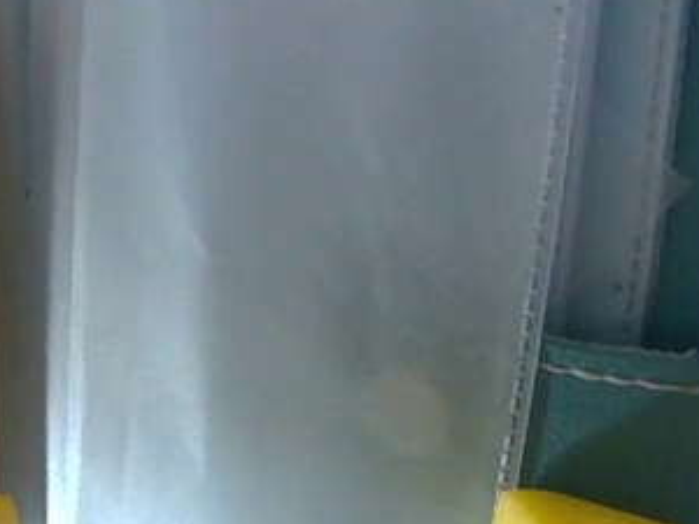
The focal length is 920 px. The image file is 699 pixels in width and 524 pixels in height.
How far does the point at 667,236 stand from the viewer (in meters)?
0.10

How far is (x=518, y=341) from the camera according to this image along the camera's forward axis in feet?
0.31

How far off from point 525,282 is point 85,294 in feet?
0.16

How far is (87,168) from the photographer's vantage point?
0.10m

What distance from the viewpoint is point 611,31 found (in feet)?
0.29

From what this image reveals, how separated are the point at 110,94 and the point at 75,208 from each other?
1.4 centimetres

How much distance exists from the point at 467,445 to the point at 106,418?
4.2 cm

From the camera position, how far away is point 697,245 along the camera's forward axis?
0.10 m

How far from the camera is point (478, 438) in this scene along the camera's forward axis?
9.8 cm

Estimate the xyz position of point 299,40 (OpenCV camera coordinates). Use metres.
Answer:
(-0.005, -0.022, 0.090)

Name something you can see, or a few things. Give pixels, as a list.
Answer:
- clear sleeve leaf (297, 334)

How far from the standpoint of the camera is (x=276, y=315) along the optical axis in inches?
3.87

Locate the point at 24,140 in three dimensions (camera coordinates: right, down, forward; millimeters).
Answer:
(-39, -15, 107)

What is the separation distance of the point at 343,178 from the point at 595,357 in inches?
1.18

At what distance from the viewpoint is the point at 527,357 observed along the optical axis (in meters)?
0.10
